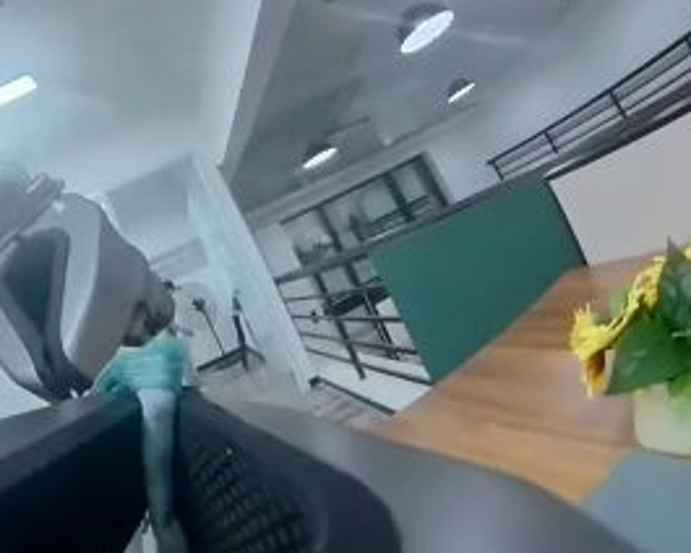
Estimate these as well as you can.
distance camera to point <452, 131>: 638.9 centimetres.
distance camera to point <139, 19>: 233.2 centimetres.
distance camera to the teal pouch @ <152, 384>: 10.1 centimetres.
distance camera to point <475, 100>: 627.0 centimetres.
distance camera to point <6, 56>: 179.8 centimetres.
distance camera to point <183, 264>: 411.6 centimetres.
